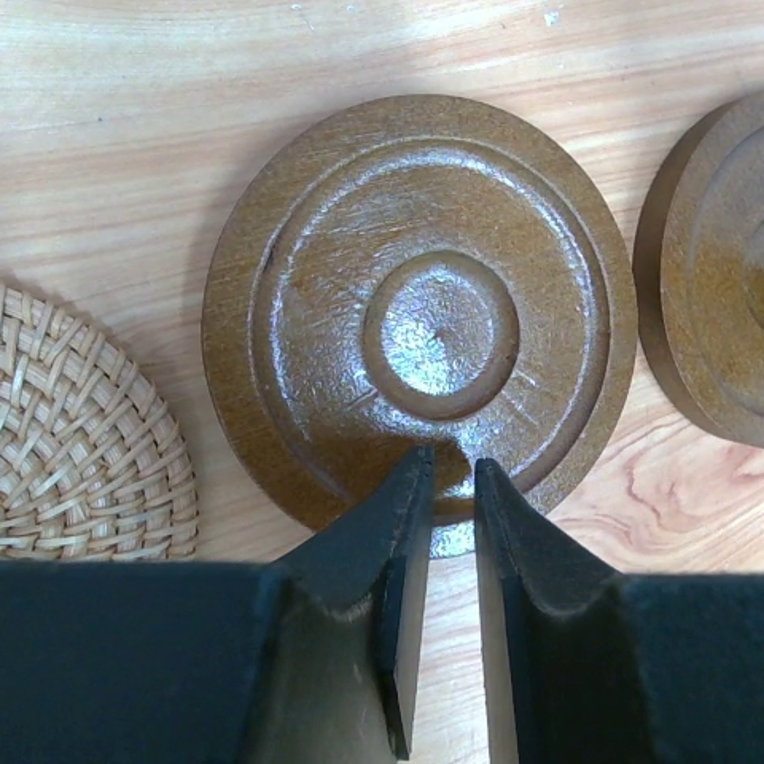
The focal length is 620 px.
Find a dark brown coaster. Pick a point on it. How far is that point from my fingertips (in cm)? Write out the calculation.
Where the fingertips would meet: at (449, 465), depth ≈ 14.9 cm
Dark brown coaster: at (422, 285), depth ≈ 14.8 cm
Ahead = object depth - fingertip depth = 14.8 - 14.9 = -0.1 cm
Right of the fingertips ≈ -0.6 cm
Down from the fingertips ≈ -4.3 cm
Total distance = sqrt(ahead^2 + right^2 + down^2) = sqrt((-0.1)^2 + (-0.6)^2 + (-4.3)^2) = 4.3 cm
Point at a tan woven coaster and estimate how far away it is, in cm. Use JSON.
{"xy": [62, 454], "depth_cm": 12.4}
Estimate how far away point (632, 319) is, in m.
0.17
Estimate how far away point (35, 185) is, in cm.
12.1
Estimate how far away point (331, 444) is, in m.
0.14
